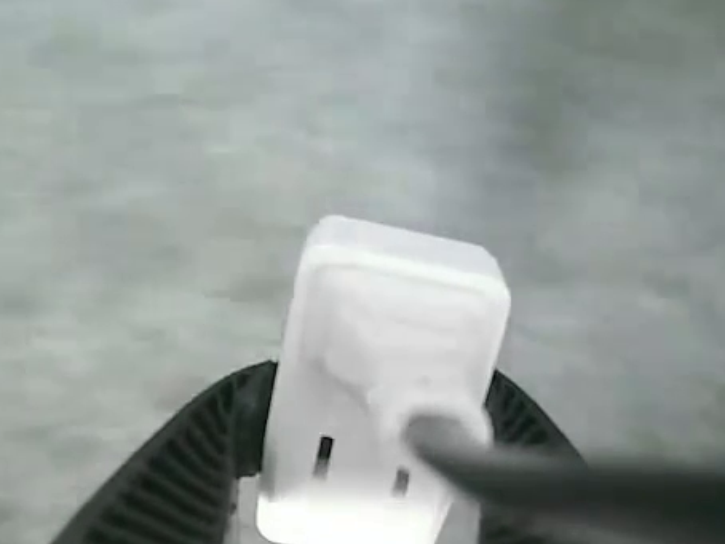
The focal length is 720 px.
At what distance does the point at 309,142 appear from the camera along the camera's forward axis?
20.9 centimetres

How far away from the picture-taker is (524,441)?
10.7cm

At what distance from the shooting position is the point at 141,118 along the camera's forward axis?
21.1cm

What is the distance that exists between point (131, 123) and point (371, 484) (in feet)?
0.458

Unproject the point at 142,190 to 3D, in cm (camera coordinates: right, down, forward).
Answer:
(-6.5, -2.4, 21.8)

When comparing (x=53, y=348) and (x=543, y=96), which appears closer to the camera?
(x=543, y=96)

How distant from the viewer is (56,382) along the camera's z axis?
24.4 cm

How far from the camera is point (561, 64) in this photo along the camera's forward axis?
0.644 ft

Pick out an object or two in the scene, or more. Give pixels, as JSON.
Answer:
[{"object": "black cord", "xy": [673, 504]}]

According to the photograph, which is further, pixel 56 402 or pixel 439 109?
pixel 56 402

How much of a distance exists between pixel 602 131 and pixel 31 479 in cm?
22.2

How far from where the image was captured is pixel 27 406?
24.8cm

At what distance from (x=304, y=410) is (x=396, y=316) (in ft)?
0.072

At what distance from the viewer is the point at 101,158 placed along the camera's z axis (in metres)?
0.216

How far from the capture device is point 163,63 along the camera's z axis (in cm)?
20.5

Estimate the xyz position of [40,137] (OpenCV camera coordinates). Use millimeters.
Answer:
(-94, -39, 215)

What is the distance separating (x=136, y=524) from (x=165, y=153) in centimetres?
14.4

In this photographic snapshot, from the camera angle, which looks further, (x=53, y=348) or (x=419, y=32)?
(x=53, y=348)
